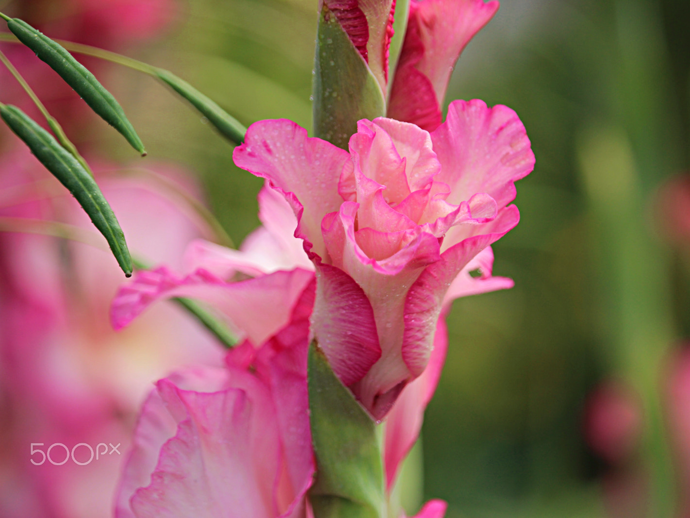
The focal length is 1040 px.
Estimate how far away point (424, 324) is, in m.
0.253
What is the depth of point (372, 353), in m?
0.256
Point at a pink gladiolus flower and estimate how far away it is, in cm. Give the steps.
Pixel: (393, 228)
Edge pixels: (339, 377), (453, 102)
Size in the image = sqrt((453 - 339)^2 + (377 - 102)^2) = 298 px
Real size ≈ 7.1 cm
Depth = focal length * real size / size in the image = 1040 * 7.1 / 298 = 24.8 cm
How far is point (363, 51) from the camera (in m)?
0.256
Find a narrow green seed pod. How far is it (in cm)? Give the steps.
Pixel: (77, 78)
Edge pixels: (12, 18), (144, 148)
Size in the image = sqrt((144 - 12)^2 + (148 - 18)^2) = 185 px
Real size ≈ 4.5 cm
Depth = focal length * real size / size in the image = 1040 * 4.5 / 185 = 25.3 cm
